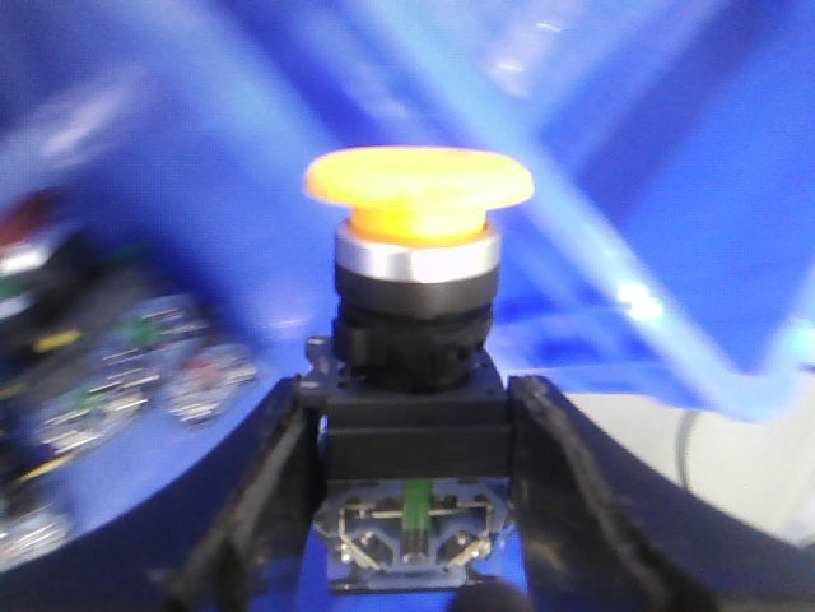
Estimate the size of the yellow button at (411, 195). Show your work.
True size ≈ 3.5 cm
Edges: (310, 195), (531, 195)
Size in the image = 531 - 310 = 221 px
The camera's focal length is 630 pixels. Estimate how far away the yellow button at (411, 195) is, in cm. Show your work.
Depth = focal length × true size / size in the image = 630 × 3.5 / 221 = 10.0 cm
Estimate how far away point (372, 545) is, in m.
0.11
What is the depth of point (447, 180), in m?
0.09
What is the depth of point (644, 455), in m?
0.49
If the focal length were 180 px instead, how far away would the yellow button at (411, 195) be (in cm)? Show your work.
Depth = focal length × true size / size in the image = 180 × 3.5 / 221 = 2.9 cm
